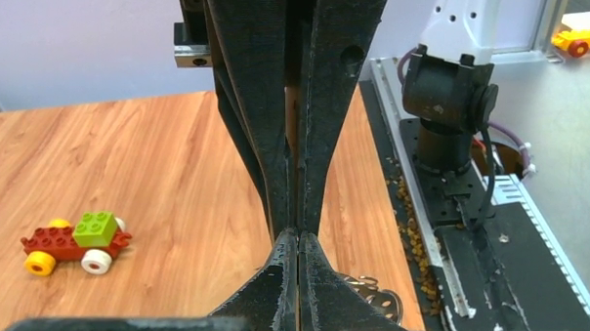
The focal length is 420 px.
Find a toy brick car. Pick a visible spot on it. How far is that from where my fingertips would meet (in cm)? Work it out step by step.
Where the fingertips would meet: pixel (299, 240), depth: about 14.9 cm
Toy brick car: pixel (90, 243), depth: about 43.1 cm
Forward = object depth - fingertip depth = 43.1 - 14.9 = 28.2 cm
Right of the fingertips: about -21.7 cm
Down from the fingertips: about 3.6 cm
Straight-line distance = sqrt(forward^2 + right^2 + down^2) = sqrt(28.2^2 + (-21.7)^2 + 3.6^2) = 35.8 cm
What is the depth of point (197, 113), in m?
0.671
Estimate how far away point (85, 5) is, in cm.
68.5
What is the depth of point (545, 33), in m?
0.702
